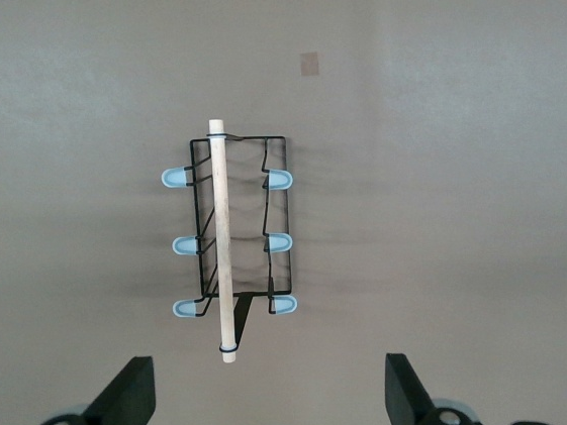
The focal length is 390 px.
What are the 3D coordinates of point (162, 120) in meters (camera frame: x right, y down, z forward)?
(-0.166, -0.126, 0.542)

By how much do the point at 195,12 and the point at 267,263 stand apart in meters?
0.355

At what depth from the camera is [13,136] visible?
21.65 inches

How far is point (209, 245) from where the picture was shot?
56.9 centimetres

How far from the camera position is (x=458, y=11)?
0.508m

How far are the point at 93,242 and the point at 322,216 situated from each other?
0.334 m

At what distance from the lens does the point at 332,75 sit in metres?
0.527

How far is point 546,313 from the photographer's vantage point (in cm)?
57.8

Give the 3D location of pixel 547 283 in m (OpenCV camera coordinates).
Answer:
(0.396, 0.106, 0.570)

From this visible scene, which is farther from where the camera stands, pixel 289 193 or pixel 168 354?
pixel 168 354

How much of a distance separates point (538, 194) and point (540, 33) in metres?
0.218

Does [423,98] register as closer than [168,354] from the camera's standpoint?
Yes

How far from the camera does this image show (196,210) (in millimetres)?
562

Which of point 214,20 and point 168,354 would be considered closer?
point 214,20

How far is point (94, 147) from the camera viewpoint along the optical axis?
1.807 ft

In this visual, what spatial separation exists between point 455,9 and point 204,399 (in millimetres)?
671

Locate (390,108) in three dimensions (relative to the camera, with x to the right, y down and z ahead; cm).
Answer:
(14.7, -14.3, 53.2)

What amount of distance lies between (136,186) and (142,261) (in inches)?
4.38

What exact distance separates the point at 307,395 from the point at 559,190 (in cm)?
48.4

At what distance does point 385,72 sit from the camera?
0.524 meters

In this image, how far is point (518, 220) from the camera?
55.5cm
